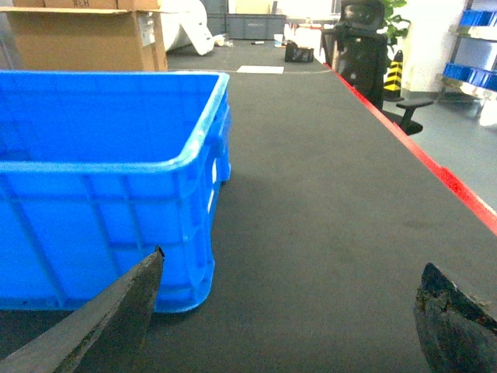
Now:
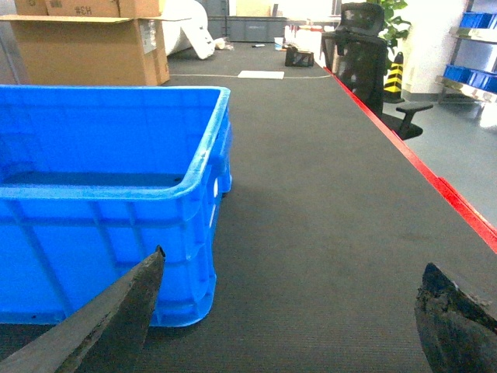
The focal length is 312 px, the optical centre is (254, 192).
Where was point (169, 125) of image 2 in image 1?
[167, 112]
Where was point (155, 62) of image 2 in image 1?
[154, 55]
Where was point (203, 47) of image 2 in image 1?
[202, 43]
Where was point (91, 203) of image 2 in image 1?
[82, 177]
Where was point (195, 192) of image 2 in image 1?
[192, 169]
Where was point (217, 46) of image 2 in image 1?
[216, 42]
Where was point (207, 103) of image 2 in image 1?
[206, 89]
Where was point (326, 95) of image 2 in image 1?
[326, 89]
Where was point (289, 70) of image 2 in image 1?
[288, 65]
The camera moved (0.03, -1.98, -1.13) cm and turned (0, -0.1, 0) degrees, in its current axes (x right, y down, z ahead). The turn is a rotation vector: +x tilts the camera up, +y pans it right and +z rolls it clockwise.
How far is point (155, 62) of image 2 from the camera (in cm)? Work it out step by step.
In image 1: (154, 55)
Lens distortion: small
Corrected for the turn = (154, 55) rotated by (0, 0.1, 0) degrees = (155, 55)
Parallax in y = 55 − 62 = -7 px, too small to triangulate
Depth by eye ≈ 119.6 cm
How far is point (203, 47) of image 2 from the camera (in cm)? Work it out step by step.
In image 1: (202, 43)
Lens distortion: small
Corrected for the turn = (202, 43) rotated by (0, 0.1, 0) degrees = (203, 43)
Parallax in y = 43 − 47 = -4 px, too small to triangulate
Depth by eye ≈ 181.0 cm
